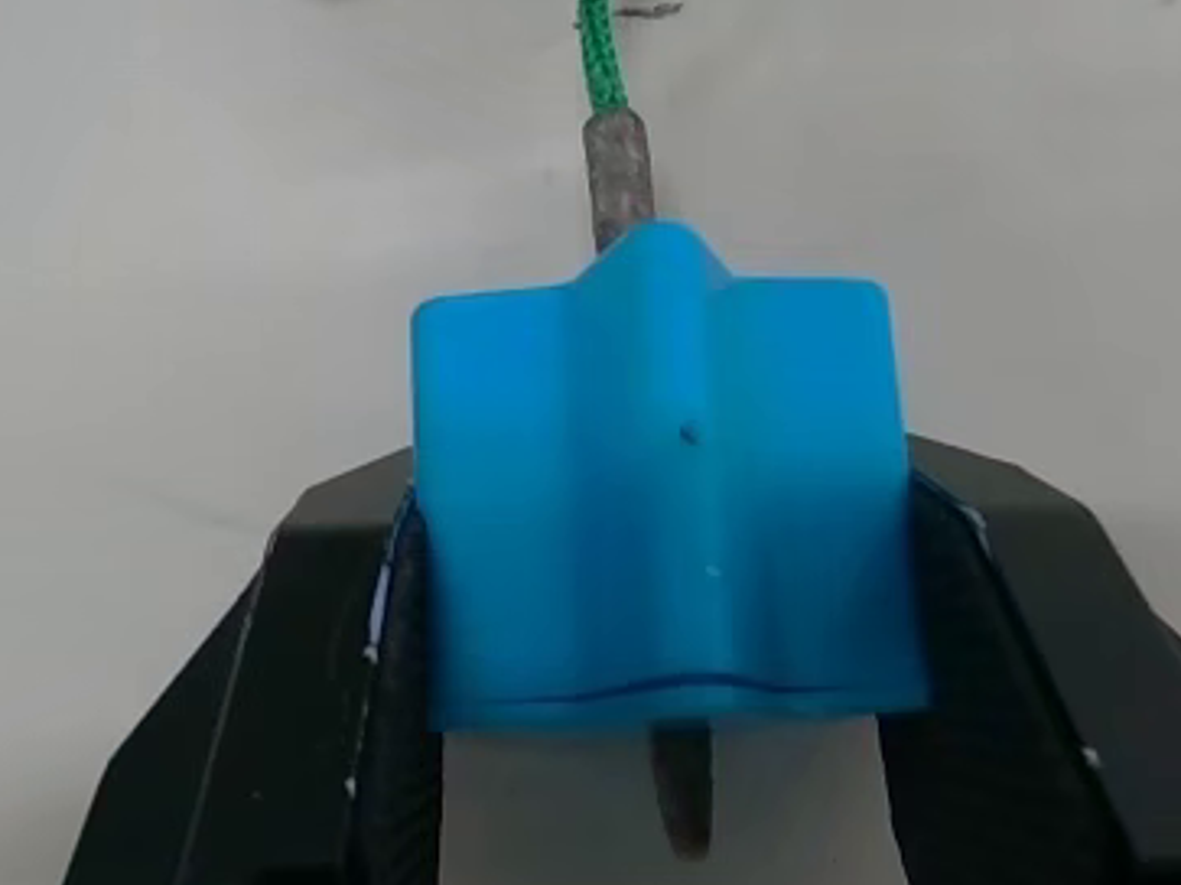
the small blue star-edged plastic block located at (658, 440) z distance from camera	3.0 in
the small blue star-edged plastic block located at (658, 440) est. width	1.2 in
